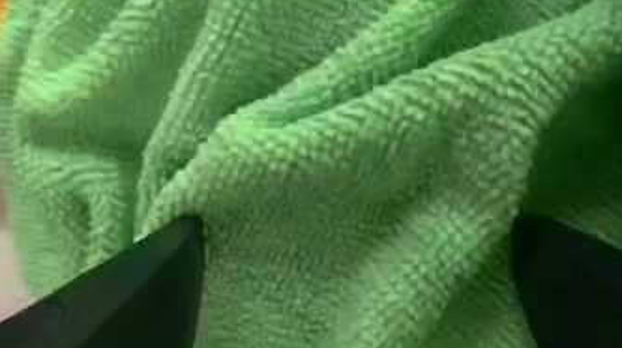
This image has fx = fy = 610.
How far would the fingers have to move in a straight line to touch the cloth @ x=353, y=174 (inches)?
0.7 inches
